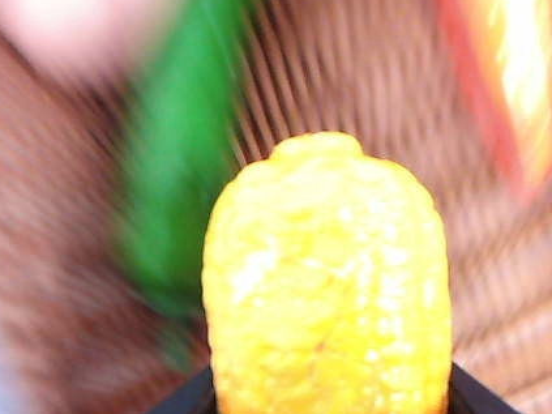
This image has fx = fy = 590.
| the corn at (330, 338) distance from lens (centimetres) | 9.2 |
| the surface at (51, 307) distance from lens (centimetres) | 16.6 |
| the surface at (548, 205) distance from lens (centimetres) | 17.9 |
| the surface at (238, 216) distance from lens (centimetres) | 9.7 |
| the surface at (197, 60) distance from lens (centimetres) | 16.9 |
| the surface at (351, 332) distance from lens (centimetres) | 9.2 |
